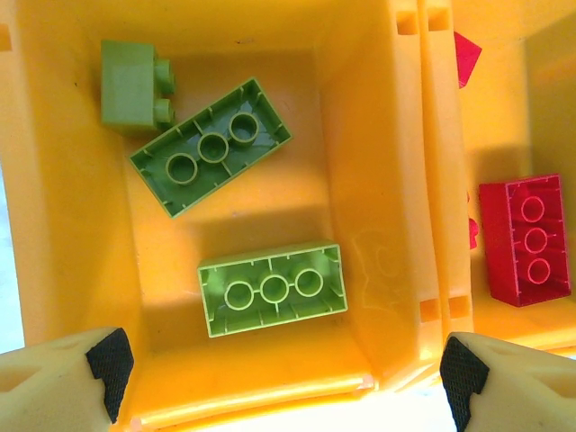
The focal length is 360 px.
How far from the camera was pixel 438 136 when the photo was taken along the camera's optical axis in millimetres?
107

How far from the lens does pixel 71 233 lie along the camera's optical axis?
106 mm

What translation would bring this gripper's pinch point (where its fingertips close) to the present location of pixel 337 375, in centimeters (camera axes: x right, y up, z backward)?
(2.2, -3.0, -5.1)

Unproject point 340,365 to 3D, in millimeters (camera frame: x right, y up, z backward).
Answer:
(25, -63, -151)

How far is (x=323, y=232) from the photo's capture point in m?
0.183

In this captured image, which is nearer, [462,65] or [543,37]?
[462,65]

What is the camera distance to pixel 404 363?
0.393 ft

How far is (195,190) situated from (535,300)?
0.177m

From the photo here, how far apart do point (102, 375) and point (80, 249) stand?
4.6 cm

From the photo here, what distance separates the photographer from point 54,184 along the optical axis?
0.099 meters

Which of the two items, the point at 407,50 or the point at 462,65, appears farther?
the point at 462,65

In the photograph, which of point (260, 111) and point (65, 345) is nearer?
point (65, 345)

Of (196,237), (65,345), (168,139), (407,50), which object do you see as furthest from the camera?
(196,237)

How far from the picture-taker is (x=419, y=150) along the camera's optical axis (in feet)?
0.352

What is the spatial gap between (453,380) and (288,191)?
0.369 feet

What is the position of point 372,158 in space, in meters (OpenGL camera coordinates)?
(0.032, 0.022, -0.127)

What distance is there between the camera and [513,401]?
6.6 centimetres

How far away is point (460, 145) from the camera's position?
0.109 m

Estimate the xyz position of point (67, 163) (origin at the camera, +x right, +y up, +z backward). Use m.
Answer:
(-0.066, 0.017, -0.108)

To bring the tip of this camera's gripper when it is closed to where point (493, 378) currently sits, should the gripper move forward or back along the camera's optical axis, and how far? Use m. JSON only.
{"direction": "back", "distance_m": 0.021}

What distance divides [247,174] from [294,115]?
1.49 inches

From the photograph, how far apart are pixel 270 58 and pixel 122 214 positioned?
102mm

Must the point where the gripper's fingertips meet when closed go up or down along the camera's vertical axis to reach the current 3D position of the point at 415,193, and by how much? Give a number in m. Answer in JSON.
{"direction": "up", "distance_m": 0.042}

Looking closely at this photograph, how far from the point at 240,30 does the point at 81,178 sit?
9.1 cm

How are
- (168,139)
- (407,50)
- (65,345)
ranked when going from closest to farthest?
(65,345), (407,50), (168,139)

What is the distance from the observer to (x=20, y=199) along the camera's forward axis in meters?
0.091

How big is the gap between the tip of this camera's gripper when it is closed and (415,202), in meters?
0.058
